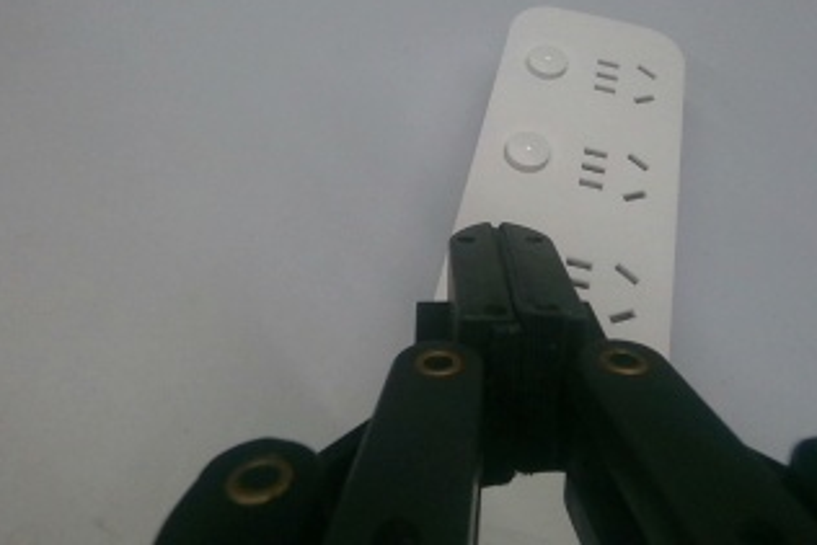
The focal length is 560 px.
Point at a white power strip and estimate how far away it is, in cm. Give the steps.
Pixel: (572, 176)
Edge pixels: (478, 141), (675, 196)
Apparent size = √((675 - 478)² + (196 - 141)²) = 205 px
Physical size ≈ 6.3 cm
Depth = focal length · physical size / apparent size = 560 · 6.3 / 205 = 17.2 cm
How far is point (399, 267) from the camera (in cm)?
19.1
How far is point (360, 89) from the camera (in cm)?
22.8
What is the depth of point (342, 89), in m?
0.227
